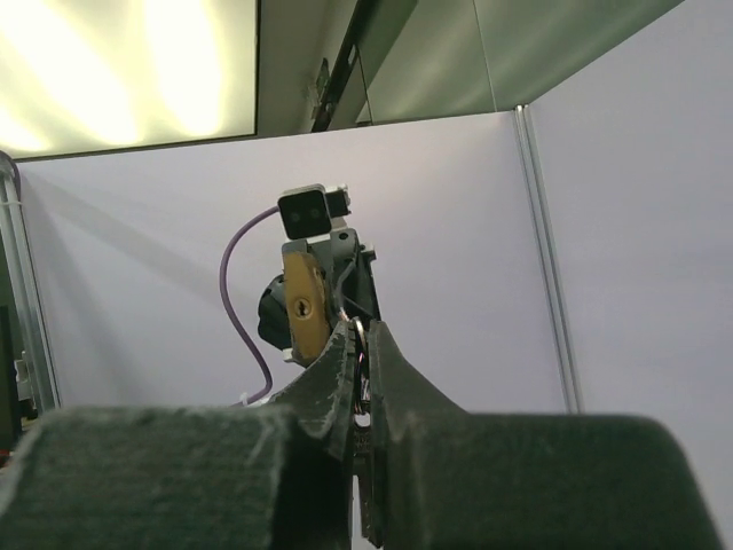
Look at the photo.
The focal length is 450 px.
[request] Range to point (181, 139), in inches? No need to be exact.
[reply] Roughly 113in.
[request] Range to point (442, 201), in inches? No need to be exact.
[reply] Roughly 38in.
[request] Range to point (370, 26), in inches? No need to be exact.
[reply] Roughly 89in.
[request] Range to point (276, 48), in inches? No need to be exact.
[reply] Roughly 104in.
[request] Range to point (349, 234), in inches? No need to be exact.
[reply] Roughly 14in.
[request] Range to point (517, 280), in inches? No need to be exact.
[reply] Roughly 40in.
